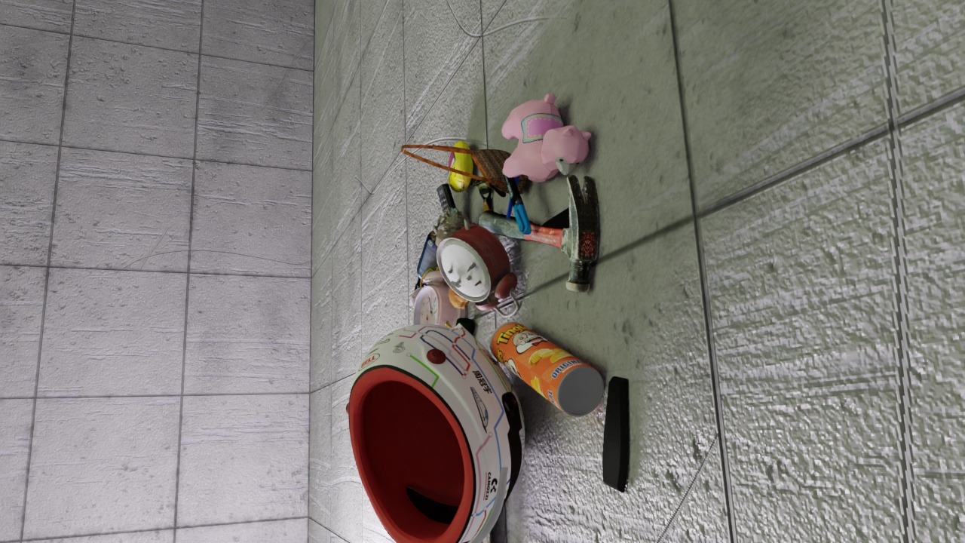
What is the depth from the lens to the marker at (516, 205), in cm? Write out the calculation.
Edge pixels: (507, 177), (522, 234)
Real size across the view ≈ 8.2 cm
Size in pixels = √((522 − 507)² + (234 − 177)²) = 59 px
Focal length ≈ 690 px
Depth = focal length × real size / size in pixels = 690 × 8.2 / 59 = 95.9 cm
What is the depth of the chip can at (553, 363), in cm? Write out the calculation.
Edge pixels: (497, 329), (598, 405)
Real size across the view ≈ 16.4 cm
Size in pixels = √((598 − 497)² + (405 − 329)²) = 126 px
Depth = focal length × real size / size in pixels = 690 × 16.4 / 126 = 89.8 cm
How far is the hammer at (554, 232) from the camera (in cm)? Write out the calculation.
Edge pixels: (477, 222), (599, 222)
Real size across the view ≈ 17.3 cm
Size in pixels = 599 − 477 = 122 px
Depth = focal length × real size / size in pixels = 690 × 17.3 / 122 = 97.8 cm
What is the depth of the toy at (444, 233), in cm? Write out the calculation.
Edge pixels: (452, 208), (452, 306)
Real size across the view ≈ 16.7 cm
Size in pixels = 306 − 208 = 98 px
Depth = focal length × real size / size in pixels = 690 × 16.7 / 98 = 117.6 cm
